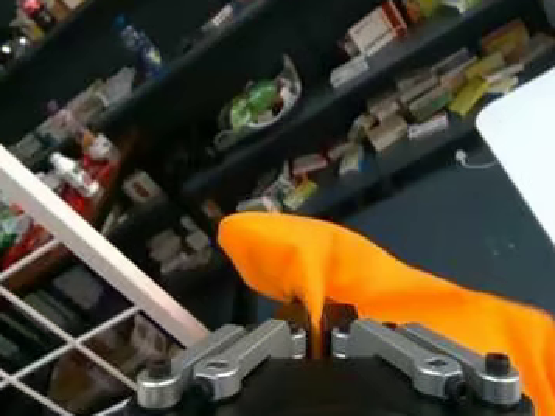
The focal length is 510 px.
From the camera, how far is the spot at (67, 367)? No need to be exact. About 220 centimeters.
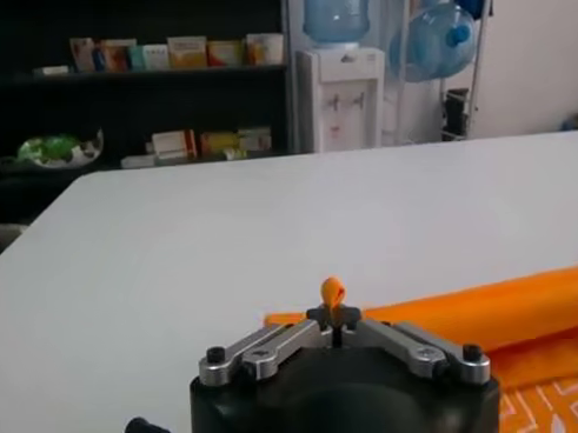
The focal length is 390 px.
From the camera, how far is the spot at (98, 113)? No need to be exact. About 172 centimeters.
